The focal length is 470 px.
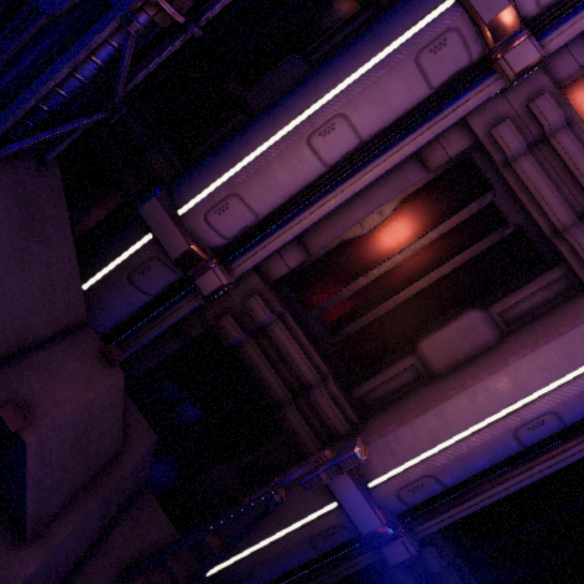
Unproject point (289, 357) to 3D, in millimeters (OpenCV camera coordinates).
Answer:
(-38, 1000, 7704)

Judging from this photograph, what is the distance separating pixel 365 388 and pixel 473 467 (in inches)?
73.7

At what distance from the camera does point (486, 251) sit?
23.3 feet

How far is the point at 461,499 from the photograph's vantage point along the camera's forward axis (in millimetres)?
7112

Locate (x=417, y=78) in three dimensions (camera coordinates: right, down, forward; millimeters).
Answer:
(1610, -2738, 5642)

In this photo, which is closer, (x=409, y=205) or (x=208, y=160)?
(x=208, y=160)

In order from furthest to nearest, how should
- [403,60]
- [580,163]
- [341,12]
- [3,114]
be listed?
[341,12] > [580,163] > [403,60] > [3,114]

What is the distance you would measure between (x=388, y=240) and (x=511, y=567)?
5.66 m

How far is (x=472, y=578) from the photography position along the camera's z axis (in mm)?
8016

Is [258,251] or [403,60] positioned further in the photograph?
[258,251]

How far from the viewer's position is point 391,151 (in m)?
6.14

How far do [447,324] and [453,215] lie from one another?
1.66 metres

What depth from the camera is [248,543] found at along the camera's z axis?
7.62 m

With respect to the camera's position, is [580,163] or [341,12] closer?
[580,163]

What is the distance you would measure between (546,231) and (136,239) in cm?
592

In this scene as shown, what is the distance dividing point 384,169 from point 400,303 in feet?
7.64

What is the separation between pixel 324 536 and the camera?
23.9 ft

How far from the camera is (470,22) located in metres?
5.30

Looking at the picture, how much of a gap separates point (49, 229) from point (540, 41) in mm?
6386

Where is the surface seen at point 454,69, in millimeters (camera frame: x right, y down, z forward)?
(2096, -2875, 5672)

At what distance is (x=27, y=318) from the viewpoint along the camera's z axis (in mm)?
5040

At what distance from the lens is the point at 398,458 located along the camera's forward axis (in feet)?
22.3

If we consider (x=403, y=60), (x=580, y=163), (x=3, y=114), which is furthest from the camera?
(x=580, y=163)
